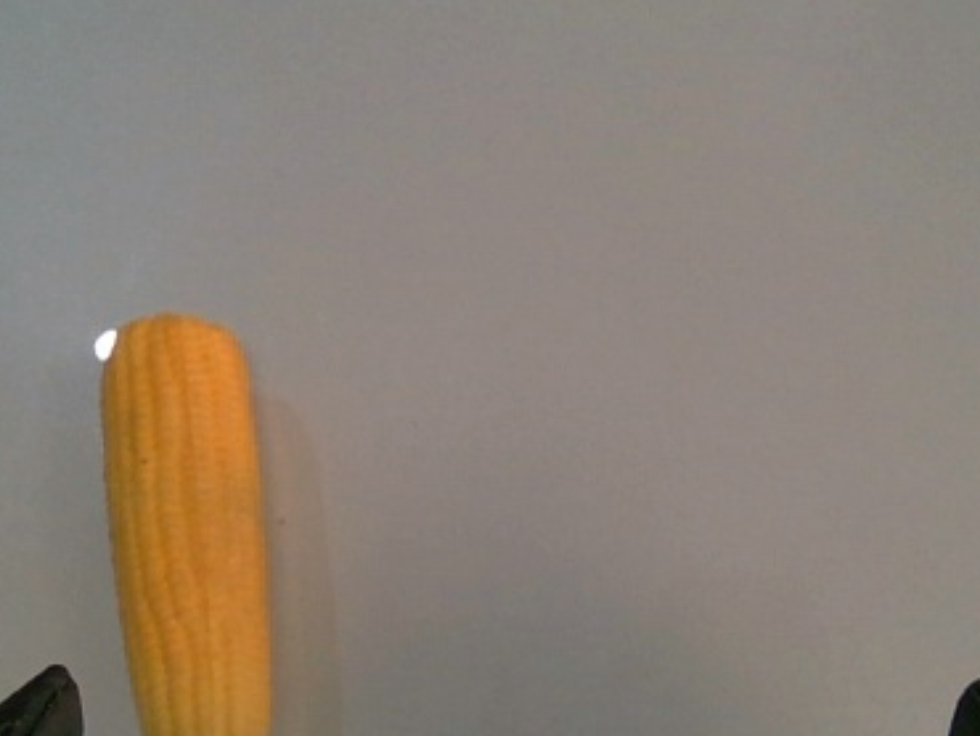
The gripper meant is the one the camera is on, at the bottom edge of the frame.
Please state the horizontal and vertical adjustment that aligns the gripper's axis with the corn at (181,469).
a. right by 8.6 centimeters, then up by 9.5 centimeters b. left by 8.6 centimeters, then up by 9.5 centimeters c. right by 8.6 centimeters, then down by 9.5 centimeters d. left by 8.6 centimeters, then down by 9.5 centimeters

d.

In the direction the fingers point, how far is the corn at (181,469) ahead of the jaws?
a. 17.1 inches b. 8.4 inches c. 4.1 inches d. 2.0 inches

b.

